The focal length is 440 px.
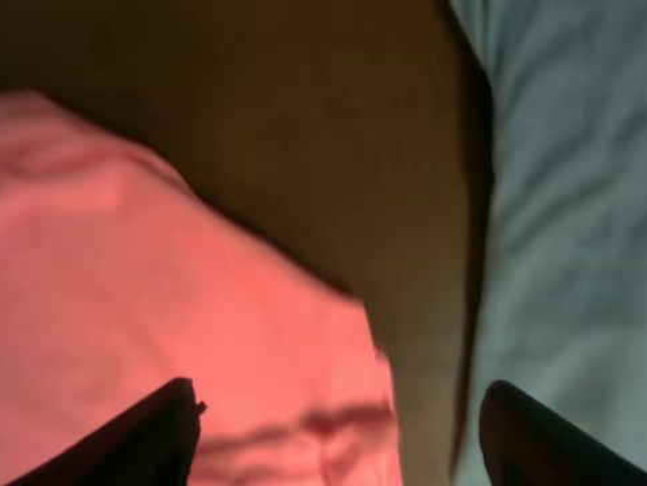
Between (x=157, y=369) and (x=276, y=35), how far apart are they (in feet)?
0.636

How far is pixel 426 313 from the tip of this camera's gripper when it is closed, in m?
0.156

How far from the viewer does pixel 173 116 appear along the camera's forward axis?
23.5cm

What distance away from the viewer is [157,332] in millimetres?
248

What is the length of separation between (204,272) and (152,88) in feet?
0.333

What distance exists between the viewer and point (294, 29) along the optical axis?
228mm

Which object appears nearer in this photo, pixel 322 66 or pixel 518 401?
pixel 518 401

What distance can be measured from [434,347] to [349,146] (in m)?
0.121

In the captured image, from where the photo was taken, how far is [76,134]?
0.238 meters

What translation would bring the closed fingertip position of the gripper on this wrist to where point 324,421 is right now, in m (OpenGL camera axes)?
(-0.002, -0.068, -0.156)

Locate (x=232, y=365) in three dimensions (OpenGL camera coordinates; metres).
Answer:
(-0.051, -0.069, -0.248)

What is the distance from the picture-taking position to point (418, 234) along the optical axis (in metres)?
0.237

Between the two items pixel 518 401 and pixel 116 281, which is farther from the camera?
pixel 116 281

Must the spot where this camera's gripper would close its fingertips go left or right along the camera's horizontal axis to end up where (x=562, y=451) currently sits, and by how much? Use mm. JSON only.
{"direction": "right", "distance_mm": 32}

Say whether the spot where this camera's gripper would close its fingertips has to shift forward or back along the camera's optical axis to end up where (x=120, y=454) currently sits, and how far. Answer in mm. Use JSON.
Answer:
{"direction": "back", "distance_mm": 31}

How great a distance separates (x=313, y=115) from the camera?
0.762ft

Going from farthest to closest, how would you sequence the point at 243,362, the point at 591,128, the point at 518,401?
1. the point at 243,362
2. the point at 591,128
3. the point at 518,401

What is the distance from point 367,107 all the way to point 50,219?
18.3 cm

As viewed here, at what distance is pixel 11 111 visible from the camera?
0.238 meters

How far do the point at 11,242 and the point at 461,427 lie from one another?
0.273 m

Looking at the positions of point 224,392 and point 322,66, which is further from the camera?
point 224,392

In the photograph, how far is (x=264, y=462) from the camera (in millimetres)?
254

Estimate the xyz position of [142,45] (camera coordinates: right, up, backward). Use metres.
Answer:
(-0.095, 0.104, -0.232)

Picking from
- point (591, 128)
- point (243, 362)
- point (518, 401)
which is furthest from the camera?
point (243, 362)

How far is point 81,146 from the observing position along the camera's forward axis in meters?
0.239

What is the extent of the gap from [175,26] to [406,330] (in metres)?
0.204

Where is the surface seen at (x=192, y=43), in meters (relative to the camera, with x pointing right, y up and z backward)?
(-0.069, 0.104, -0.231)
